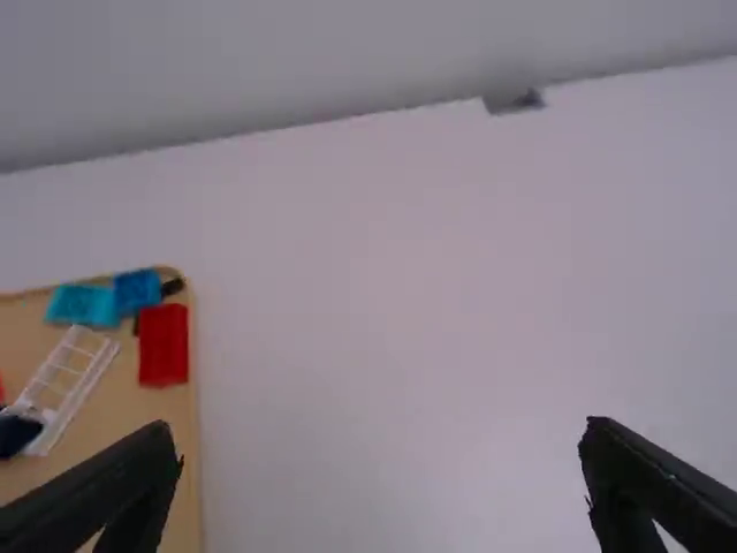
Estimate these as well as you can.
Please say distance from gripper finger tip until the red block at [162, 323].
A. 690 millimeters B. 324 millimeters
B
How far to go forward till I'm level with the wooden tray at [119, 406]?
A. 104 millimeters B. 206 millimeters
B
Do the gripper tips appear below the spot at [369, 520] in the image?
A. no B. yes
A
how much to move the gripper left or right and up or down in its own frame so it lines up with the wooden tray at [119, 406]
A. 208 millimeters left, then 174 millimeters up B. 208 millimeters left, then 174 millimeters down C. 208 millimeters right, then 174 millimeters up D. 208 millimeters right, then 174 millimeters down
B
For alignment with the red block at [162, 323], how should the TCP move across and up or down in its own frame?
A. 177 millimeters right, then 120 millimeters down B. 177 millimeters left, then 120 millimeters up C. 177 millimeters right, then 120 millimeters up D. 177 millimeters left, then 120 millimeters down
D
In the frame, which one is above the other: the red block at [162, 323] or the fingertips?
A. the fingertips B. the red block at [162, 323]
B
